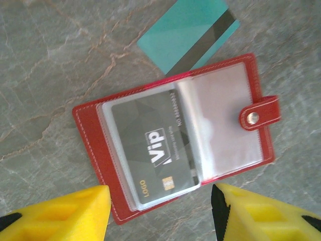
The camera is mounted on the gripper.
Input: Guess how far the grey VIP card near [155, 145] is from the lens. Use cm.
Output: 15.9 cm
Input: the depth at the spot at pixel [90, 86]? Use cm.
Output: 15.3 cm
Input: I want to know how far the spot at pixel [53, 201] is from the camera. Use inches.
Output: 2.9 in
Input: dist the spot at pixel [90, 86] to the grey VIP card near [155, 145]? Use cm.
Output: 6.9 cm
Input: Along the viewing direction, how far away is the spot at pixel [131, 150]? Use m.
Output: 0.156 m
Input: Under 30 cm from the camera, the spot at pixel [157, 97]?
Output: yes
